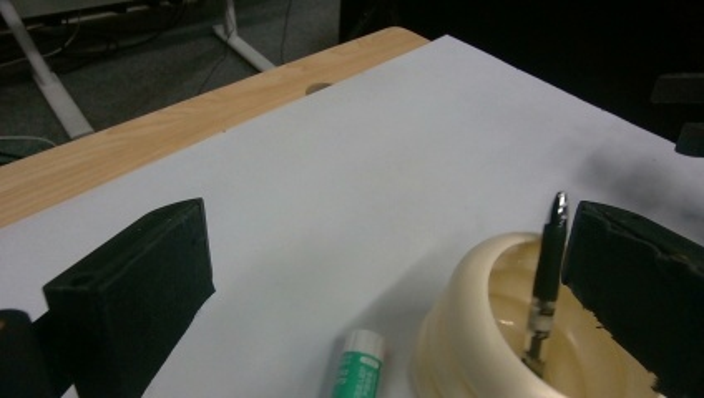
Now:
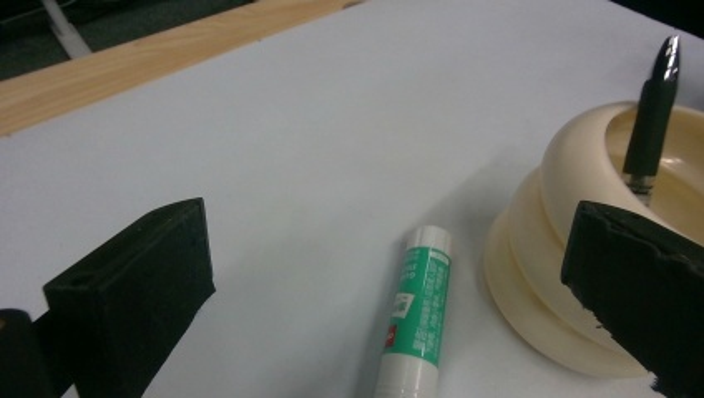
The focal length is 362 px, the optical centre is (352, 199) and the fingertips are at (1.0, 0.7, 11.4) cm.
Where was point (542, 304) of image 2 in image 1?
out of view
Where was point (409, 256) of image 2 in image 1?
[343, 360]
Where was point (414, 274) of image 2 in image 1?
[345, 380]
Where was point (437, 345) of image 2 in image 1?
out of view
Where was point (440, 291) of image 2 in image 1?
[368, 396]
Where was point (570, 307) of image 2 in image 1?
out of view
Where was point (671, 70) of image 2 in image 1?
[562, 219]
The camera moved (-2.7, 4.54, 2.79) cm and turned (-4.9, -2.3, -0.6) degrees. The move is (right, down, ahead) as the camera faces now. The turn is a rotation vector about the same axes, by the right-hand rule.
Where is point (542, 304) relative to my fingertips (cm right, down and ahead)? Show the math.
Match in image 1: out of view, so can't triangulate
Estimated depth ≈ 16.1 cm
Right of the camera = (x − centre x) × depth / focal length = (542 − 352) × 16.1 / 362 = 8.5 cm
Down from the camera = (y − centre y) × depth / focal length = (304 − 199) × 16.1 / 362 = 4.7 cm
From the fingertips = (right, down, depth) − fingertips = (8.5, 4.7, 16.1) − (1.0, 0.7, 11.4) = (7.5, 4.0, 4.7) cm
Between the fingers? no
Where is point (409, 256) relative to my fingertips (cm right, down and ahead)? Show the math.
Match in image 1: (343, 360)
Lens distortion: small
With the camera's turn undone = (343, 360) rotated by (4.9, 2.3, 0.6) degrees = (356, 324)
Disparity in y = 324 − 256 = 68 px
Pixels from centre = 324 − 199 = 125 px
Depth = (focal length × move down − pixels from centre × move ahead) / disparity = (362 × 4.54 − 125 × 2.79) / 68 = (1643.48 − 348.75) / 68 = 1294.73 / 68 = 19.0 cm
Right of the camera = (x − centre x) × depth / focal length = (409 − 352) × 19.0 / 362 = 3.0 cm
Down from the camera = (y − centre y) × depth / focal length = (256 − 199) × 19.0 / 362 = 3.0 cm
From the fingertips = (right, down, depth) − fingertips = (3.0, 3.0, 19.0) − (1.0, 0.7, 11.4) = (2.0, 2.3, 7.6) cm
Between the fingers? no
